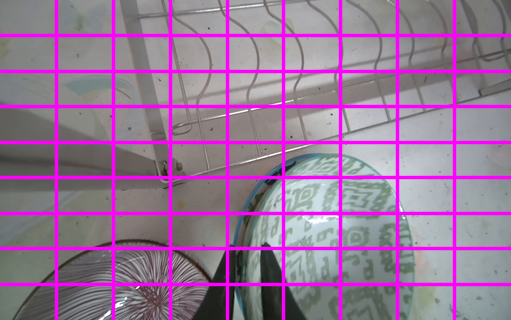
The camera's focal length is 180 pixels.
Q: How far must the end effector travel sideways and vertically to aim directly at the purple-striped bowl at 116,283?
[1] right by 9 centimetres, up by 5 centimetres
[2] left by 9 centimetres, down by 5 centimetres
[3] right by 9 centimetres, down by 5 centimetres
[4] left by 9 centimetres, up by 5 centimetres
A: 2
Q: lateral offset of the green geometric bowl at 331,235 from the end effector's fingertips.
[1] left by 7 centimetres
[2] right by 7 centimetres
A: 2
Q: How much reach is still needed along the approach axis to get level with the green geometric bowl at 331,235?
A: 4 centimetres
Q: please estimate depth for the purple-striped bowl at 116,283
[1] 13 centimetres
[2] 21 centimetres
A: 1
